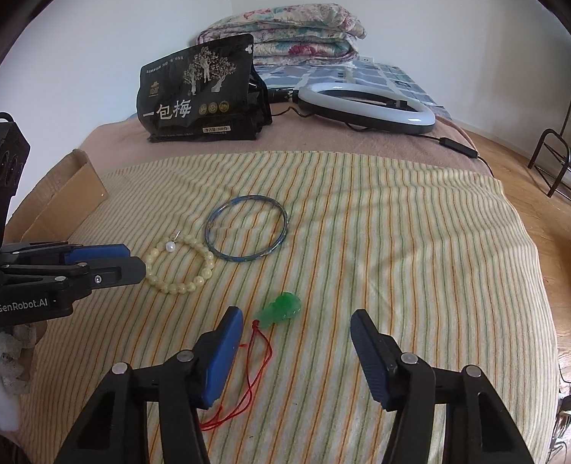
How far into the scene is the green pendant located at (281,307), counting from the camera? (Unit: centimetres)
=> 14.2
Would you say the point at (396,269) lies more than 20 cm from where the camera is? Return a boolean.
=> false
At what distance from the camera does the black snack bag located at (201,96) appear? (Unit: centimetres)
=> 28.4
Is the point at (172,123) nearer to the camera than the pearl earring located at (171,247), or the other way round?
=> pearl earring located at (171,247)
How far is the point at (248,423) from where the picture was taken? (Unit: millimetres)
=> 97
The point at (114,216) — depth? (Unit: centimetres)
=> 22.5
